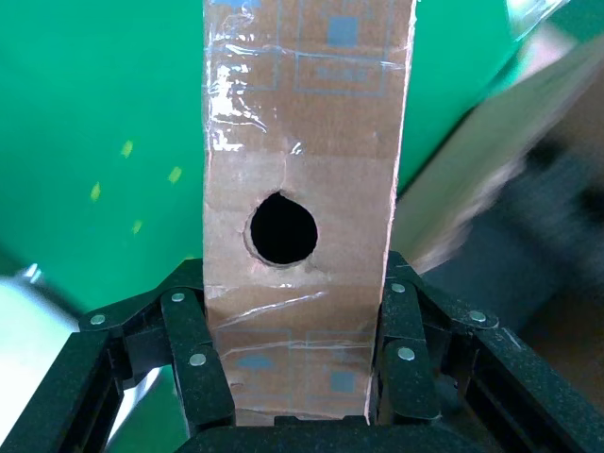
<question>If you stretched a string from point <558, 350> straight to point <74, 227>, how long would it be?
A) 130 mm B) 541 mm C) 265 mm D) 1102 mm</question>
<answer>B</answer>
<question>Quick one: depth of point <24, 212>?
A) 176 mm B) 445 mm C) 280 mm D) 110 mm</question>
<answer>B</answer>
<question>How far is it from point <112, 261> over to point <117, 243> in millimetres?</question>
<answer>23 mm.</answer>
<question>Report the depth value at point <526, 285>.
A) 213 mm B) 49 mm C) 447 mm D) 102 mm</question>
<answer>C</answer>
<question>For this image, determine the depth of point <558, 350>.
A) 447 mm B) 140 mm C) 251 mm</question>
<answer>A</answer>
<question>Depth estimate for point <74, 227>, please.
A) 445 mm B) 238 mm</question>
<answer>A</answer>
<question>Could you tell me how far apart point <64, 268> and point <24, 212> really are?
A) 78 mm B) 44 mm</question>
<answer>A</answer>
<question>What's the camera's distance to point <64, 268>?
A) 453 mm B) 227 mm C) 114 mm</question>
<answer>A</answer>
